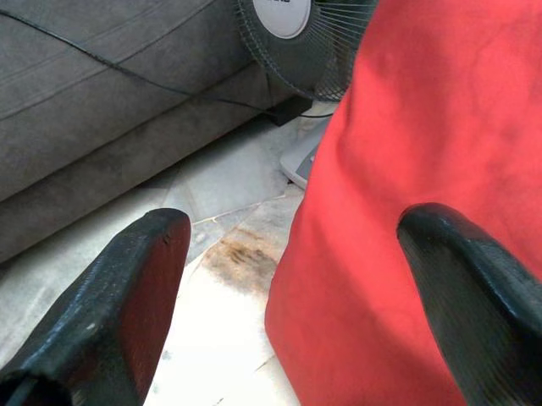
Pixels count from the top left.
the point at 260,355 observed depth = 0.526 m.
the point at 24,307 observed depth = 0.639 m.
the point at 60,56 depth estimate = 0.479 m.
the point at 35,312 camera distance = 0.628 m.
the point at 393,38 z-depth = 0.286 m.
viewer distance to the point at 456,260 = 0.073 m.
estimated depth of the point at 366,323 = 0.295 m.
